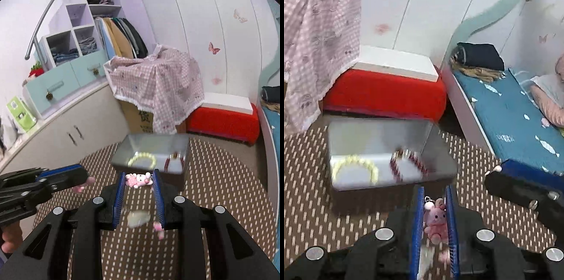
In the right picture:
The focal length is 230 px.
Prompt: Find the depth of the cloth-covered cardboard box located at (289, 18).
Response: 56.7 cm

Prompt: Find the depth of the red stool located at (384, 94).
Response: 134.3 cm

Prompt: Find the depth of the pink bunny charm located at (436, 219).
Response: 12.6 cm

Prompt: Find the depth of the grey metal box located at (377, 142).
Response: 31.1 cm

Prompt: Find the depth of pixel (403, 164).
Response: 33.4 cm

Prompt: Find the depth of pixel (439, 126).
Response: 164.0 cm

